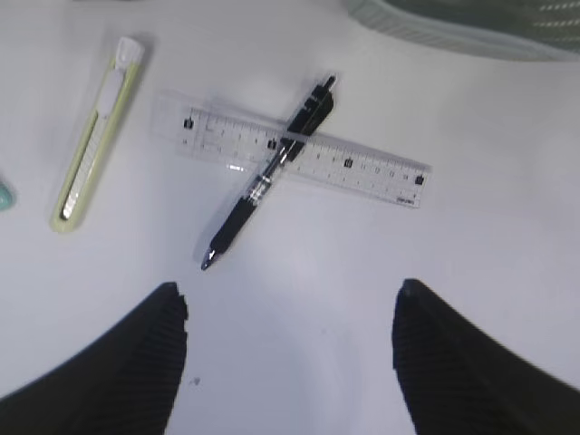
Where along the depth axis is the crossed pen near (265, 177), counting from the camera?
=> 27 centimeters
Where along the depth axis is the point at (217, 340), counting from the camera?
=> 30 centimeters
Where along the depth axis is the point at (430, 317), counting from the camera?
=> 9 centimeters
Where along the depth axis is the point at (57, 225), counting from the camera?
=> 27 centimeters
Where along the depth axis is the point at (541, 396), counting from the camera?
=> 7 centimeters
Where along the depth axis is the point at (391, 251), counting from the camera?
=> 30 centimeters
